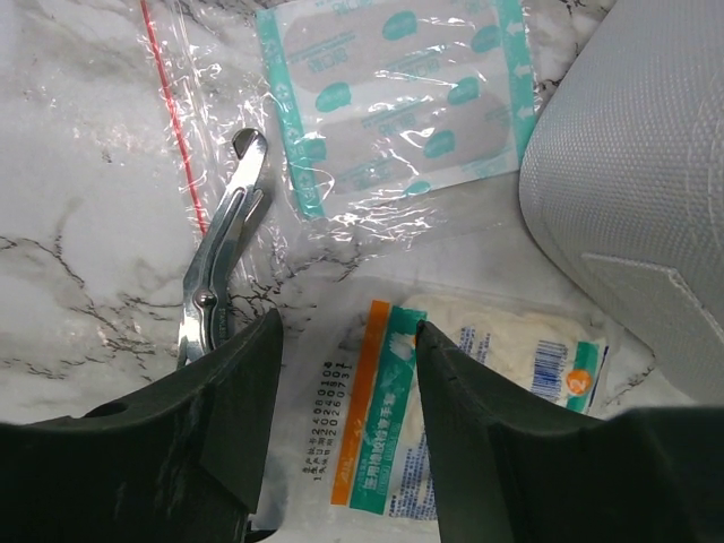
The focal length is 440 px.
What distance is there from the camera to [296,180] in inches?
5.76

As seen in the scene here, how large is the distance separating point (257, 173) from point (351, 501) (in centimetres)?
12.5

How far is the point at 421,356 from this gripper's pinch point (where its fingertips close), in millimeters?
31

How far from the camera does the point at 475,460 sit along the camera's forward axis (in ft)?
0.22

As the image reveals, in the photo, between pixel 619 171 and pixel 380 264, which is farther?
pixel 380 264

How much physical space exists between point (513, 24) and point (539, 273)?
89 millimetres

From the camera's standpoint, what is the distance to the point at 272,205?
0.482 feet

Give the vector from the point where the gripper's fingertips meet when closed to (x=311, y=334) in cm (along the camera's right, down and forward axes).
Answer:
(-1.2, 0.1, 0.7)

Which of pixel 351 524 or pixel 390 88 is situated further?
pixel 351 524

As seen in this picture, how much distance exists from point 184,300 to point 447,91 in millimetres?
113

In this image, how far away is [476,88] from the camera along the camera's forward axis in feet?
0.50

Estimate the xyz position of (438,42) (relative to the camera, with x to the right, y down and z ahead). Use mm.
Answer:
(25, -78, 147)

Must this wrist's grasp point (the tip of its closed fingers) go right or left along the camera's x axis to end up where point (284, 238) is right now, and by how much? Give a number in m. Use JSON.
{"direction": "left", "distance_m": 0.021}

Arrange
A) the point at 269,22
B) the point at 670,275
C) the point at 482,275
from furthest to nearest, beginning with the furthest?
1. the point at 482,275
2. the point at 269,22
3. the point at 670,275

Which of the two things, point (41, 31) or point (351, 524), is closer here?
point (41, 31)

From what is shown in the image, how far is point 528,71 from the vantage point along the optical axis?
0.505 feet

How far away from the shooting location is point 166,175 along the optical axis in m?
0.14

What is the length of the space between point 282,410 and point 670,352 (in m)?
0.14

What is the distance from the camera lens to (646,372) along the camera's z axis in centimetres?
18.9

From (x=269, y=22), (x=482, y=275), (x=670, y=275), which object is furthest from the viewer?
(x=482, y=275)

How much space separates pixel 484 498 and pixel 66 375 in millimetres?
139

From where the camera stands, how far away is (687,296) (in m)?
0.11

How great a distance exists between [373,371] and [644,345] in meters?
0.12

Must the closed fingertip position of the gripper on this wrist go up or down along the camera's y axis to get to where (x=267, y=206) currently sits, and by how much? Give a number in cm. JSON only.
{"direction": "up", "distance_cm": 4.2}

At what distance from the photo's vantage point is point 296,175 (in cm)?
14.6

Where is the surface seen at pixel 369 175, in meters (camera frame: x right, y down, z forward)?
(0.001, -0.034, 0.150)

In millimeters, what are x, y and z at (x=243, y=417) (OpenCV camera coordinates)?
(-27, 31, 97)
